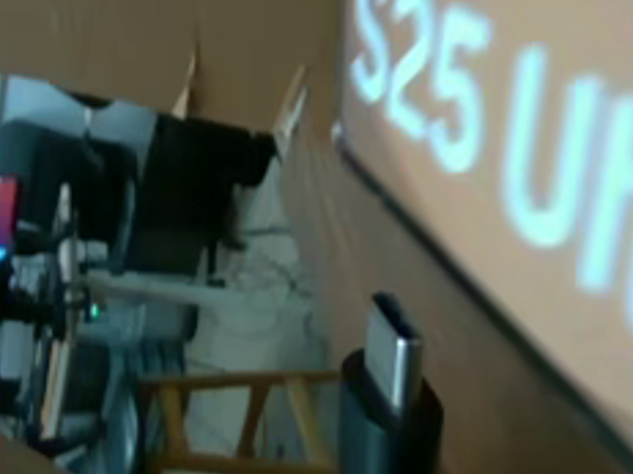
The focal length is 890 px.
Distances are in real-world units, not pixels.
straight-line distance the point at (483, 420) to the point at (53, 23) ... 0.53 metres
the point at (483, 420) depth ... 0.50 metres
camera range to the point at (53, 23) ... 0.81 metres
the point at (311, 127) compared to the point at (171, 439), nearer ... The point at (311, 127)
viewer distance to the point at (20, 204) ... 2.85 metres
